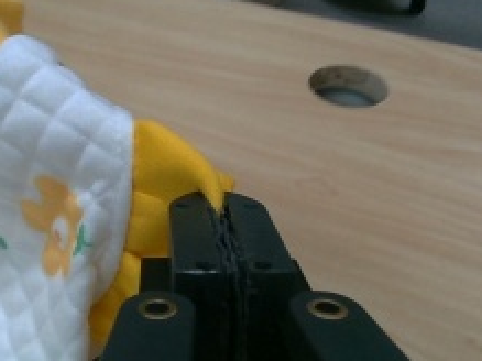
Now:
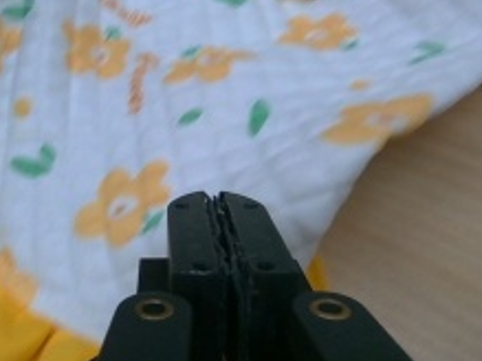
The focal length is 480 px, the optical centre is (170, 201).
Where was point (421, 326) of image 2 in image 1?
out of view
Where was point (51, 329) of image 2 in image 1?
out of view
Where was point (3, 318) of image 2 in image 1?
out of view
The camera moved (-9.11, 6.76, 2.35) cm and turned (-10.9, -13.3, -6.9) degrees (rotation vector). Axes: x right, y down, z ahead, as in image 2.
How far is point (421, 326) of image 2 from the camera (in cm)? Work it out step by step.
Same point in image 1: out of view, so can't triangulate
Depth ≈ 12.4 cm
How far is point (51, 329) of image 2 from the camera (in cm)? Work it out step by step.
Same point in image 1: out of view, so can't triangulate
Depth ≈ 10.9 cm
